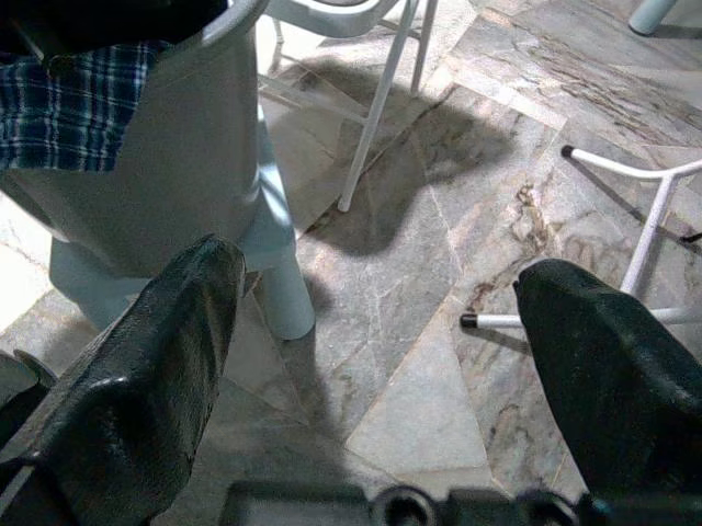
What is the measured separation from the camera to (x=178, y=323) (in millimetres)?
68

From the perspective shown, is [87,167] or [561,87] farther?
[561,87]

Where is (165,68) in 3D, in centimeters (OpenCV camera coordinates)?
(-11.5, -11.8, 27.4)

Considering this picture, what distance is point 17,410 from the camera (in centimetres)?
39.1

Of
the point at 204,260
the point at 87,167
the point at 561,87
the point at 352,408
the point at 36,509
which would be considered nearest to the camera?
the point at 36,509

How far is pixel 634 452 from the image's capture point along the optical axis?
0.214 ft

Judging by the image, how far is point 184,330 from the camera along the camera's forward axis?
0.227ft

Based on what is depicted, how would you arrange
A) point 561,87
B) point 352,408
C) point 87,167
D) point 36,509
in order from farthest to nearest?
point 561,87 > point 352,408 > point 87,167 > point 36,509

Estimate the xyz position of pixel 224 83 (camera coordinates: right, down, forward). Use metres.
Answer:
(-0.096, -0.133, 0.336)

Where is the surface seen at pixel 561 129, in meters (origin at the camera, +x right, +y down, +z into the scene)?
(0.529, -0.328, 1.120)

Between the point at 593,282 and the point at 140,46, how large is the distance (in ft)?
0.897

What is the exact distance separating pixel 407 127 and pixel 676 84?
82.9cm

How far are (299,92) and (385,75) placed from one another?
35.5 centimetres

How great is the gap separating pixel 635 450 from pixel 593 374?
1.3cm

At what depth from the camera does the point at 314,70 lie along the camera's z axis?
112.9cm

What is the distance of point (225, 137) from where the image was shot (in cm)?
38.8

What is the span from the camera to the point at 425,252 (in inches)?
35.61

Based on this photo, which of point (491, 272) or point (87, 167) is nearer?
point (87, 167)

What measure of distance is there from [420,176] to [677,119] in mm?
763

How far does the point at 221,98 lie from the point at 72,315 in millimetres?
612

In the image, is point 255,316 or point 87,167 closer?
point 87,167

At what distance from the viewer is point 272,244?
56.3 cm

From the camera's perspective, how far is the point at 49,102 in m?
0.226
